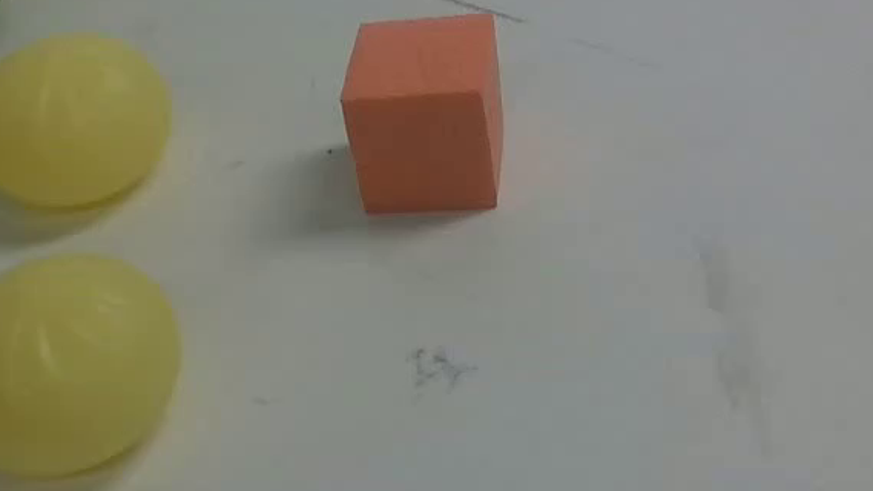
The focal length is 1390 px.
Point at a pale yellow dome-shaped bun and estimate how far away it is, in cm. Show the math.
Location: (59, 341)
Endpoints: (56, 257), (56, 474)
Size in the image = 474 - 257 = 217 px
Real size ≈ 4.8 cm
Depth = focal length × real size / size in the image = 1390 × 4.8 / 217 = 30.7 cm
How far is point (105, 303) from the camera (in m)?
0.30
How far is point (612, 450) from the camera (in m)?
0.29
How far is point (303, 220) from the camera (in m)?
0.36
